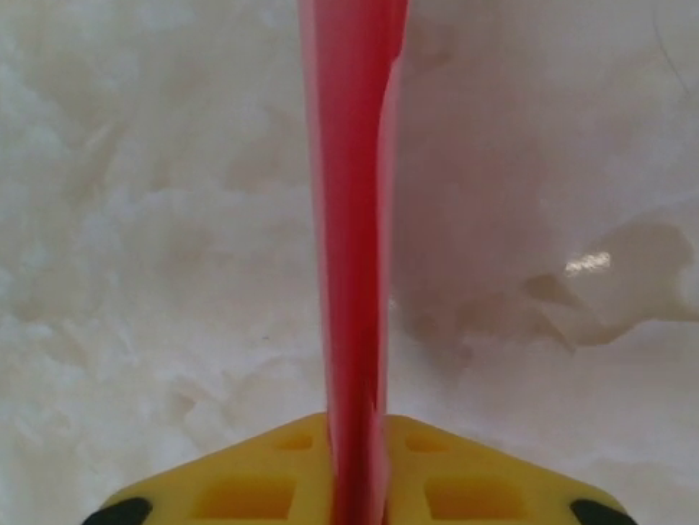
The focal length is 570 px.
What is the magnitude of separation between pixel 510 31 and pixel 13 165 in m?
0.21

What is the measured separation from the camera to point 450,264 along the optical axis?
0.519 ft

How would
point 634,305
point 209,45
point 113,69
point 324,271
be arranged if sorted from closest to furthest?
point 634,305 → point 324,271 → point 209,45 → point 113,69

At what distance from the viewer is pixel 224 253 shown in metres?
0.19

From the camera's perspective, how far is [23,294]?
245 mm

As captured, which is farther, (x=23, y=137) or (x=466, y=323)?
(x=23, y=137)

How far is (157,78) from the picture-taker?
0.20 meters

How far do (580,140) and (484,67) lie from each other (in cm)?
3.2

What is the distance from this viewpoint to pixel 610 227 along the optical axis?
139 mm

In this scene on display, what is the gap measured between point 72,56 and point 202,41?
0.07 metres

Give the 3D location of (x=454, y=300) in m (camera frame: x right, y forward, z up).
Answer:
(0.029, 0.158, -0.010)

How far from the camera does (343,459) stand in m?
0.08

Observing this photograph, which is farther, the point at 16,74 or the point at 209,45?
the point at 16,74

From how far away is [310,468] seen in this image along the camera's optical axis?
7.4 cm

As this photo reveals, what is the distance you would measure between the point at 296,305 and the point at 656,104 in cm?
11.5

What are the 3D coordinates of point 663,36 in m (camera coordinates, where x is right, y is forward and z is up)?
(0.075, 0.131, 0.054)

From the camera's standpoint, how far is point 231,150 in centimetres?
19.0
